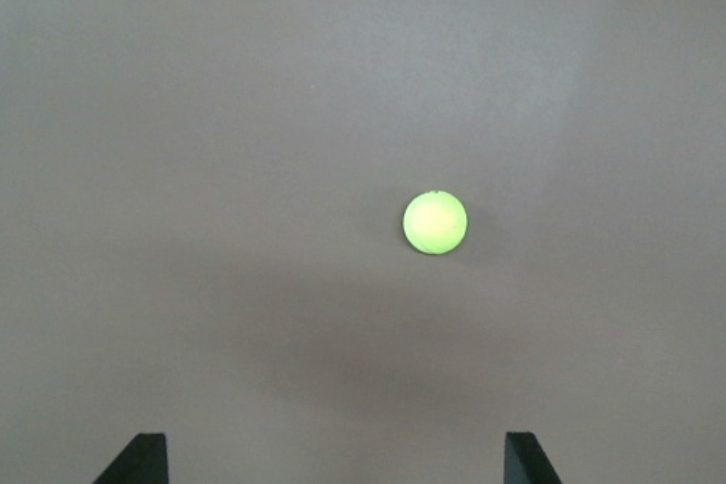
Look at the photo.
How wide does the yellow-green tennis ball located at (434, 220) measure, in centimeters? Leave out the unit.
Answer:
6.5
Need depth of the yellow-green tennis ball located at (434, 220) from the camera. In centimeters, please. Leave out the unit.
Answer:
58.2
